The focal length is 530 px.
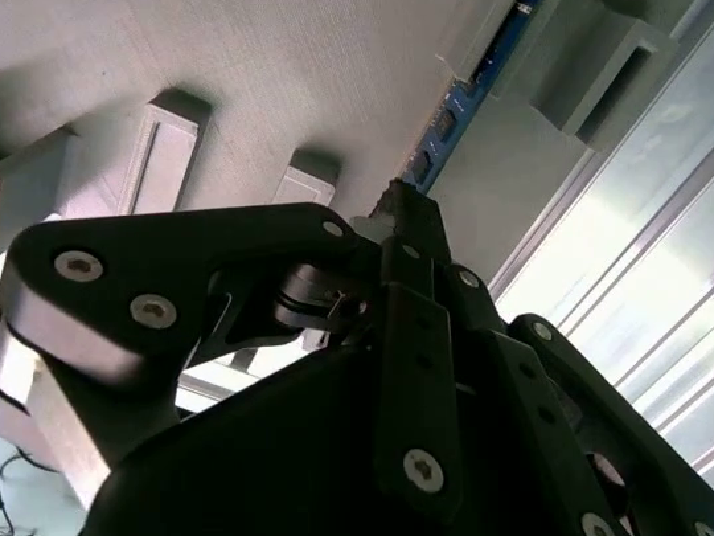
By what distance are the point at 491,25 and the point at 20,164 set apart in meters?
0.140

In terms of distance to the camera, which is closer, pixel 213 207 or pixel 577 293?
pixel 213 207

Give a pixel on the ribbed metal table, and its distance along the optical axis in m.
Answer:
(688, 232), 0.199 m

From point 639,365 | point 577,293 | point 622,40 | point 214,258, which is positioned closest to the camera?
point 214,258

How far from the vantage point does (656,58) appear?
138 mm

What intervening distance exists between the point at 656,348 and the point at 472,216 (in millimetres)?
114

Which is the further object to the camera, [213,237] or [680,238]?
[680,238]

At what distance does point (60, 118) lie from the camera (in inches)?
6.92

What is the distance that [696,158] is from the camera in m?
0.183

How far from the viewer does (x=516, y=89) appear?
0.546 ft

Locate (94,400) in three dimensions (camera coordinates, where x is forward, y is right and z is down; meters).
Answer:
(0.072, -0.036, 0.018)

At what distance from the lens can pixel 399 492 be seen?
6.4 centimetres

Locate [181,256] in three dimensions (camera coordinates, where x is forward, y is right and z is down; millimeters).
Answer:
(89, -29, -2)

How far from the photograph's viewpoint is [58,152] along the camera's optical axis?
6.92 inches

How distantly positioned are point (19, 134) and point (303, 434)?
0.167 metres

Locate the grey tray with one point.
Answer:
(280, 48)

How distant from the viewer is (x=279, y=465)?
0.067 m

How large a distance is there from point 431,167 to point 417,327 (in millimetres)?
78

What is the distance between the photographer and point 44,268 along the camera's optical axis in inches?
2.93
